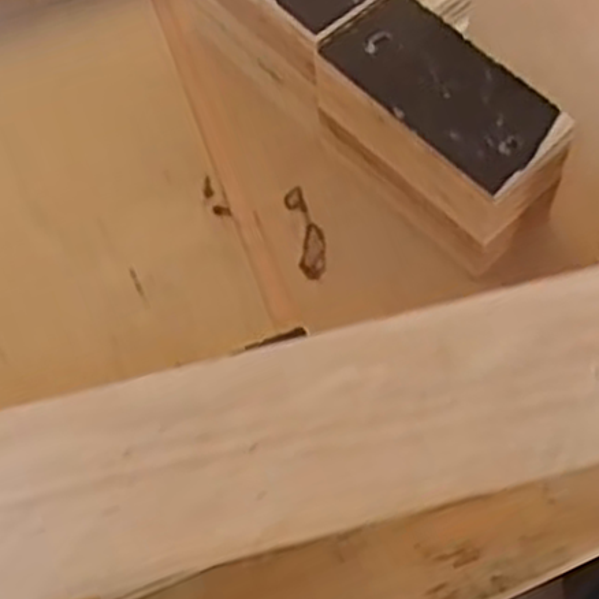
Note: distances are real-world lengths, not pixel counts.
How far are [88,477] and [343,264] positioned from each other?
0.26m

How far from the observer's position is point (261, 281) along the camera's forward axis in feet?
1.76

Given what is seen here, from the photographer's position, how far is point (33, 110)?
1.927ft

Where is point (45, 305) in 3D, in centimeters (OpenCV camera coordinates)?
(-13.1, 0.3, 53.4)

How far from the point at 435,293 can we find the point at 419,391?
21.5cm

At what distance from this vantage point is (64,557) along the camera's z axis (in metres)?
0.30

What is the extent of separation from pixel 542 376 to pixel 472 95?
0.20 metres

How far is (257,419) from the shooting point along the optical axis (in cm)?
31.5

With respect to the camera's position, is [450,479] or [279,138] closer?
[450,479]

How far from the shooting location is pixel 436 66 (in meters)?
0.48

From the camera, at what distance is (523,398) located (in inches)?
12.48

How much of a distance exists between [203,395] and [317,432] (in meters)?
0.04

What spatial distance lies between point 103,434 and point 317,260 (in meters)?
0.25

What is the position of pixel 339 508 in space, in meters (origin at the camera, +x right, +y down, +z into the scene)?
(0.012, 0.063, 0.309)

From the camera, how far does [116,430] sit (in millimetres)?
312

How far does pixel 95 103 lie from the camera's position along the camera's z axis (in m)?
0.59

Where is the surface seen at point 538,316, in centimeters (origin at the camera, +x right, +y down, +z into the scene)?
(7.7, 0.6, 32.3)

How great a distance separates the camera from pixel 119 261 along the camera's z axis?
54.3 cm

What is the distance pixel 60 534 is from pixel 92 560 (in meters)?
0.01

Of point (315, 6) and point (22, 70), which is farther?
point (22, 70)

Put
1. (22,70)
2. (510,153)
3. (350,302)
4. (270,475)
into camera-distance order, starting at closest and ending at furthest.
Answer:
(270,475) → (510,153) → (350,302) → (22,70)

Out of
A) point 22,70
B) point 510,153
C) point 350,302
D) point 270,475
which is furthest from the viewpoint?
point 22,70

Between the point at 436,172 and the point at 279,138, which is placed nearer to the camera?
the point at 436,172
